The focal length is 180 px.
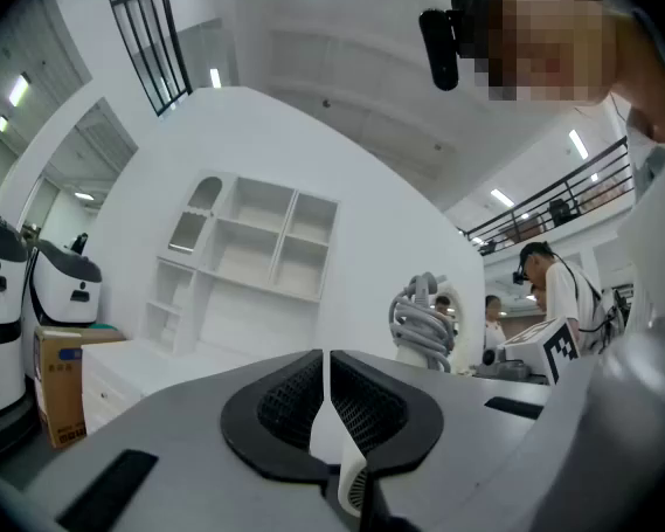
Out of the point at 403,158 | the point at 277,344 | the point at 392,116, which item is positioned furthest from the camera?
the point at 403,158

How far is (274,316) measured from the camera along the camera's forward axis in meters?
1.046

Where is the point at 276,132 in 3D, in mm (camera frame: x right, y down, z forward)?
(-502, -1237, 1352)

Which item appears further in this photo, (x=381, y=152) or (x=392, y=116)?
(x=381, y=152)

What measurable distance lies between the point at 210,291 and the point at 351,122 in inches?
170.35

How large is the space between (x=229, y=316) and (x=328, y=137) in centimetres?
174.0

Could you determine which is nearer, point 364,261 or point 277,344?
point 277,344

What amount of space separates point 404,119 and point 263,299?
14.496 feet

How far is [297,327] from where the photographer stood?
106.0cm

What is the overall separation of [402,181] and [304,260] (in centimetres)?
121.7

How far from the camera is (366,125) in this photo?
3.358 metres

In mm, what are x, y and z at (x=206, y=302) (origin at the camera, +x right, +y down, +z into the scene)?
(-785, 230, 939)

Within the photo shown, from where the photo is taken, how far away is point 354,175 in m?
1.415

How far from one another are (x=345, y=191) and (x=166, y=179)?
152.2 centimetres

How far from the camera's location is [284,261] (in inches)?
44.61

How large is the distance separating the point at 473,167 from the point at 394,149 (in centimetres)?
187.2

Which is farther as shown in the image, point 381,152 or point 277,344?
point 381,152

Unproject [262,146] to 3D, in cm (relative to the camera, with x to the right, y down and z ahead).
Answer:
(-59.2, -103.4, 128.0)

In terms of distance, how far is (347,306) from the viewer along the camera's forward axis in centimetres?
114.6

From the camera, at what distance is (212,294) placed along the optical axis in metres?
0.981

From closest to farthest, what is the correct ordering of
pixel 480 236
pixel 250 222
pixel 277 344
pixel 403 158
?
1. pixel 277 344
2. pixel 250 222
3. pixel 480 236
4. pixel 403 158

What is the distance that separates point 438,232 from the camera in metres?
1.516

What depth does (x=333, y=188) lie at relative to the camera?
52.42 inches
